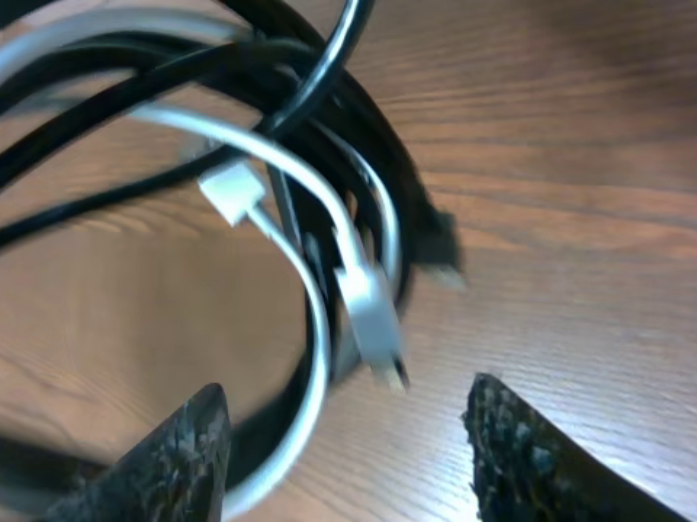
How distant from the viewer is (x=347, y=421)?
0.991 ft

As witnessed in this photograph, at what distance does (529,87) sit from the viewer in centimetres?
24.7

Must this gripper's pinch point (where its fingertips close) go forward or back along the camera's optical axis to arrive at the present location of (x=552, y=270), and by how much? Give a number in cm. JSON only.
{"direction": "forward", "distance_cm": 14.0}

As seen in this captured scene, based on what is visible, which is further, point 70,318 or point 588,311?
point 70,318

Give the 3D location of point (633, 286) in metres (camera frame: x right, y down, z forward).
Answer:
(0.129, 0.011, 0.214)

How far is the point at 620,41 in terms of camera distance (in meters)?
0.22

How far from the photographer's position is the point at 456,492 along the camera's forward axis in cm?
25.7

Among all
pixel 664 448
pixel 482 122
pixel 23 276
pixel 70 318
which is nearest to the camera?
pixel 664 448

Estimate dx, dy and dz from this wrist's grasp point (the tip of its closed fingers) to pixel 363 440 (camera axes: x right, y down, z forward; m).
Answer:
(0.012, 0.078, 0.200)

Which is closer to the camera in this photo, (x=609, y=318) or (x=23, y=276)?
(x=609, y=318)

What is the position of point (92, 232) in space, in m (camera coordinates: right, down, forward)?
(-0.289, -0.032, 0.521)

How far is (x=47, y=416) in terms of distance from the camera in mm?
566

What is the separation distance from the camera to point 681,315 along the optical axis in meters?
0.20

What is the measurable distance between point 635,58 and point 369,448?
0.25m

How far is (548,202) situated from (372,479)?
7.52 inches

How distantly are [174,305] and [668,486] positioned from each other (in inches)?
14.56

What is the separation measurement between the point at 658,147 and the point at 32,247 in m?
0.70

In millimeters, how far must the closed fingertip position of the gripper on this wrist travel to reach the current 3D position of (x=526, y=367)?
173

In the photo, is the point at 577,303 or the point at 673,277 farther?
the point at 577,303

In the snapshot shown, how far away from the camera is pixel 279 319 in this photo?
13.48 inches

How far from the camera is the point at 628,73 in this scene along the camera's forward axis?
0.724ft

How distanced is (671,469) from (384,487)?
15.0 centimetres

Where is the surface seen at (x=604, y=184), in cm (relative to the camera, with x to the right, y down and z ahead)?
(12.1, -3.6, 22.4)

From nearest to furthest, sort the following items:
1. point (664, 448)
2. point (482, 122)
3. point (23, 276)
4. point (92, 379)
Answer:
point (664, 448)
point (482, 122)
point (92, 379)
point (23, 276)

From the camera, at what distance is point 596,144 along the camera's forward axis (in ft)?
0.74

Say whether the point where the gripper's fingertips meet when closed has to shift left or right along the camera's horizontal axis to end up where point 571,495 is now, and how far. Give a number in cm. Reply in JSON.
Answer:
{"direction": "right", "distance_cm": 3.0}

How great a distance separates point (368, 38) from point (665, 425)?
0.27 m
